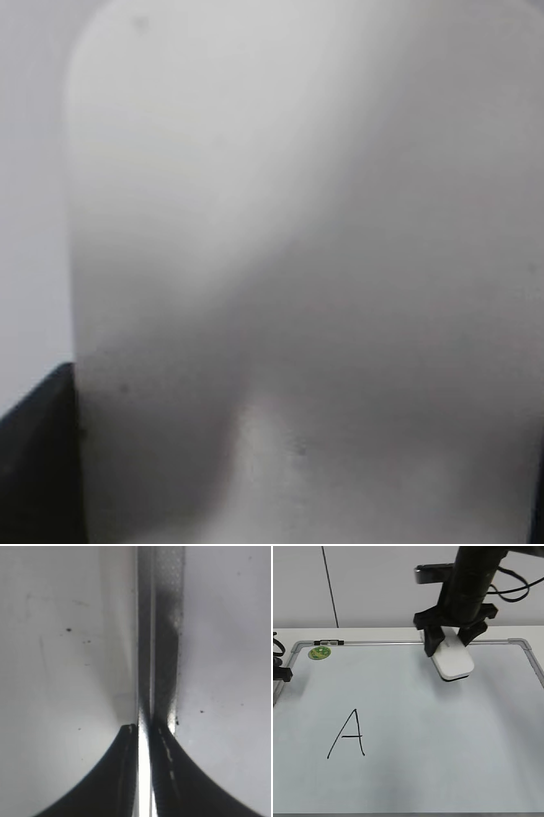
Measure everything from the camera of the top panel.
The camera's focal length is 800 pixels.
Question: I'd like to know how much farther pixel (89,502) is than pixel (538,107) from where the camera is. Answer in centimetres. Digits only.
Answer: 2.0

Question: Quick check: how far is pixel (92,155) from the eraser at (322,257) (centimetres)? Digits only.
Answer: 3.1

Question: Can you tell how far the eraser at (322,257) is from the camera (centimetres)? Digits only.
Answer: 9.8

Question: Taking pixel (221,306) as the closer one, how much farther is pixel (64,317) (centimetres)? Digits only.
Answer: 15.4

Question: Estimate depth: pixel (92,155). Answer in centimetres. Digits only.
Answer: 9.8

